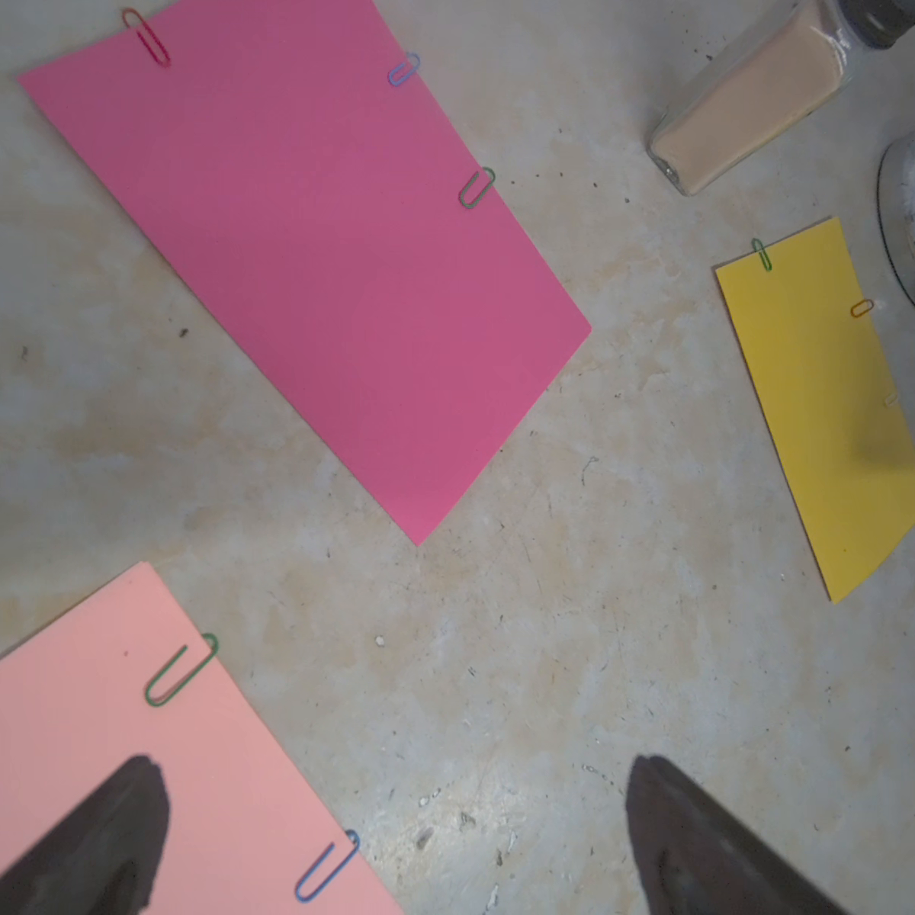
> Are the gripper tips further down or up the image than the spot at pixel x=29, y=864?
up
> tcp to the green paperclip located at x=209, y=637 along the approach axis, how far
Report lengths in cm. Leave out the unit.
7.6
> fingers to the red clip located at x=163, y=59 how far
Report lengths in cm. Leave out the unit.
23.9
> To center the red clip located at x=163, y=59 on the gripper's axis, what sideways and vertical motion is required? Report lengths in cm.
left: 8.3 and up: 13.5
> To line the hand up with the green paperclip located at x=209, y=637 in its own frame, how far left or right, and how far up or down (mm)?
left: 61 and down: 38
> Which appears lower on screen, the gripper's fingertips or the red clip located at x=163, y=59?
the gripper's fingertips
